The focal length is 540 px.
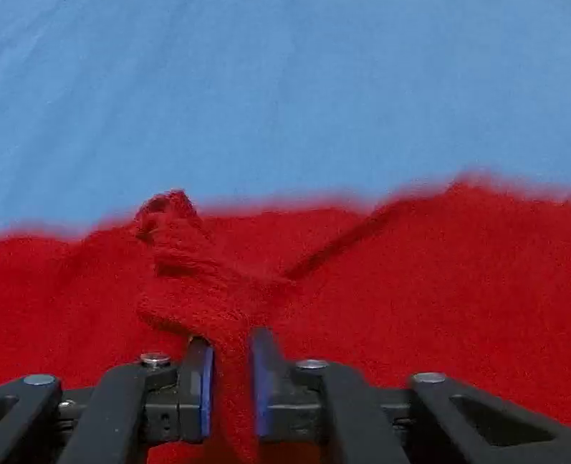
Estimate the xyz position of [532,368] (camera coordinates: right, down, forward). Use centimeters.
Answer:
(11.0, 6.0, 21.2)

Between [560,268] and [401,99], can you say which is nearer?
[560,268]

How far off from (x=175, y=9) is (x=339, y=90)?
0.658 feet

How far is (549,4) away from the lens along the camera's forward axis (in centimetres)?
63.1

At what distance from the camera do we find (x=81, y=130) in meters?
0.330

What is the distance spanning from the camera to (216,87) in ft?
1.242

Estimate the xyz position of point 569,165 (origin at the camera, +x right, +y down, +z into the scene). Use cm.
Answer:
(21.4, -4.8, 35.8)

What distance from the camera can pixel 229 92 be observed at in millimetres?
376

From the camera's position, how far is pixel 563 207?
0.992ft

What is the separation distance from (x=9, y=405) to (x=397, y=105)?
35.3 centimetres

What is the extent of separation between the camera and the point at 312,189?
1.014 ft

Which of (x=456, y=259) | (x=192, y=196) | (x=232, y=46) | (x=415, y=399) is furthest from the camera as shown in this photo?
(x=232, y=46)

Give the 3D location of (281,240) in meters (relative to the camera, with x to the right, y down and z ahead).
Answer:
(-0.002, 0.004, 0.256)

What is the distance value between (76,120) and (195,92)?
0.089m

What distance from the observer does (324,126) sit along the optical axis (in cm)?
35.6

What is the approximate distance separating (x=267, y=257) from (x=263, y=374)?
13.2 cm

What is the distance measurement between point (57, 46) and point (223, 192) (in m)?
0.239

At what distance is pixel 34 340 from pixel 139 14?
14.46 inches

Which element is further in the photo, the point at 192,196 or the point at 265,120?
the point at 265,120

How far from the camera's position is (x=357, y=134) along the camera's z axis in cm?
35.4

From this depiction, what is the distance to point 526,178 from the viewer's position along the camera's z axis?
0.339 m

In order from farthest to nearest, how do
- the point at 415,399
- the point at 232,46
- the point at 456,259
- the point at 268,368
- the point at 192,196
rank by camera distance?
1. the point at 232,46
2. the point at 192,196
3. the point at 456,259
4. the point at 268,368
5. the point at 415,399
